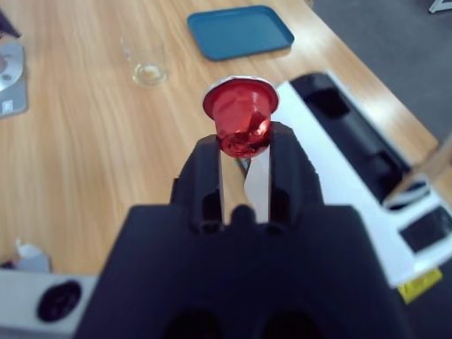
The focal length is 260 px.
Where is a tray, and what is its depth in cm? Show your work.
Location: (242, 31)
Edges: (195, 38), (286, 26)
Size in the image = sqrt((286 - 195)^2 + (38 - 26)^2) = 92 px
Actual size: about 24.1 cm
Distance = focal length * actual size / size in the image = 260 * 24.1 / 92 = 68.1 cm
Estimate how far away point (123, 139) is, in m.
0.457
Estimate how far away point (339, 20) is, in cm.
216.4
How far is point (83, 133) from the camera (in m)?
0.452
